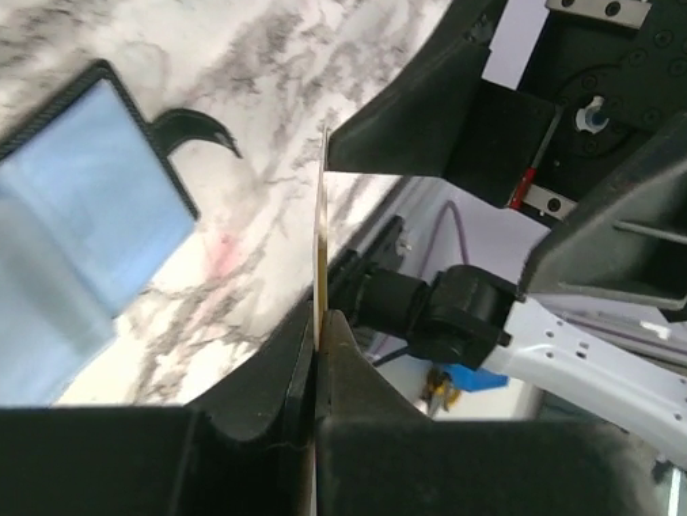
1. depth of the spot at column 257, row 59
32.1 centimeters
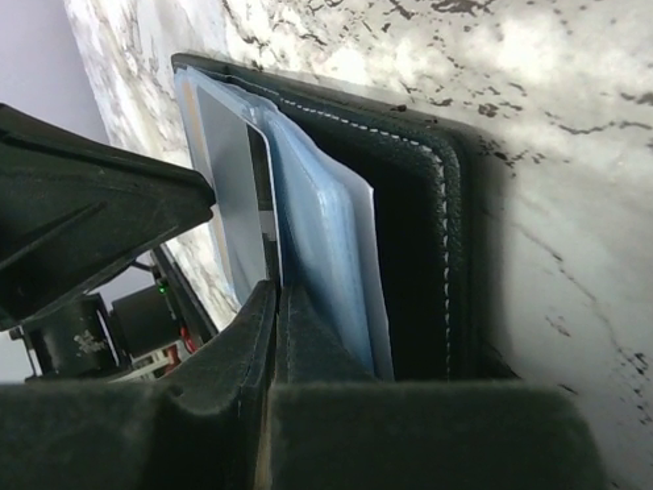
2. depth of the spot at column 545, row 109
6.2 centimeters
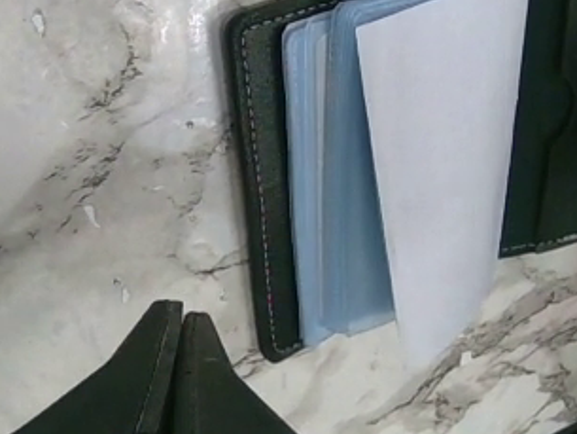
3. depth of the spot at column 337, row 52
17.5 centimeters
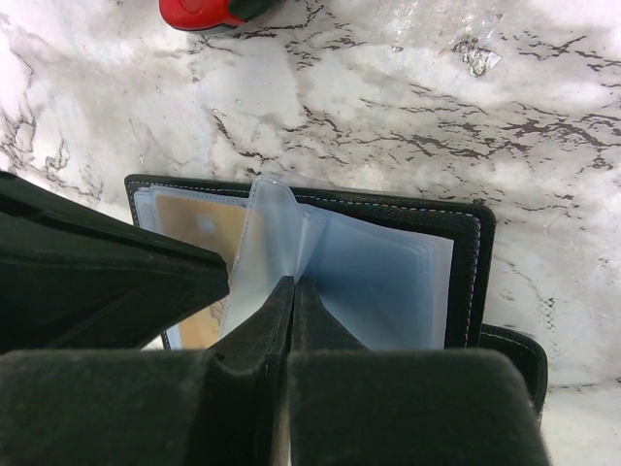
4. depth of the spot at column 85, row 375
3.3 centimeters
